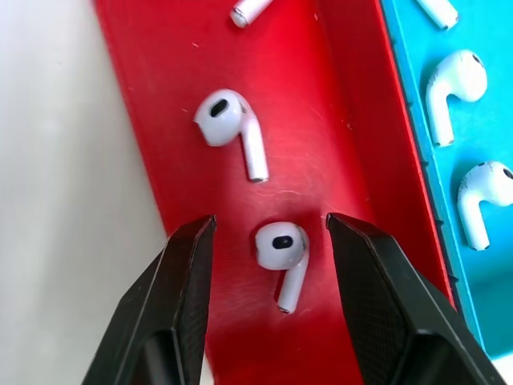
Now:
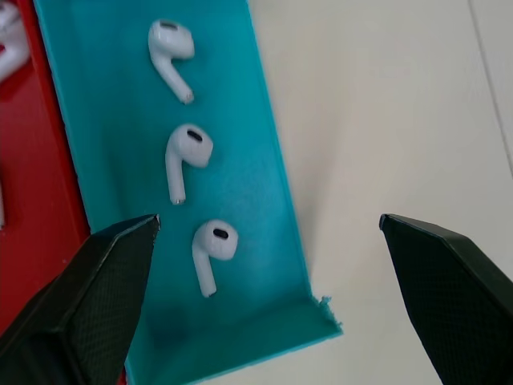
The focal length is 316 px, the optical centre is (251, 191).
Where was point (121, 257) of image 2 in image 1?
on the gripper
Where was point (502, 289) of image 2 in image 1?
on the gripper
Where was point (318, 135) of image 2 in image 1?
out of view
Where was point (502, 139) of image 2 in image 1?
out of view
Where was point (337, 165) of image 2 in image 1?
out of view
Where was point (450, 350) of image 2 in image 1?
on the gripper
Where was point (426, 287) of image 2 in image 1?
on the gripper
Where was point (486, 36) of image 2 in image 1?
out of view
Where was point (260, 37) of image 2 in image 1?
out of view
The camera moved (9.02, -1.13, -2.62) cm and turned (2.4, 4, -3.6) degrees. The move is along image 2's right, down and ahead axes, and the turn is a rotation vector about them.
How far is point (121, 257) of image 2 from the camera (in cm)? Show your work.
Same point in image 1: it moves with the camera, so can't triangulate
Depth ≈ 7.3 cm
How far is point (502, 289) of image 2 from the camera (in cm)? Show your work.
Same point in image 1: it moves with the camera, so can't triangulate
Depth ≈ 5.8 cm
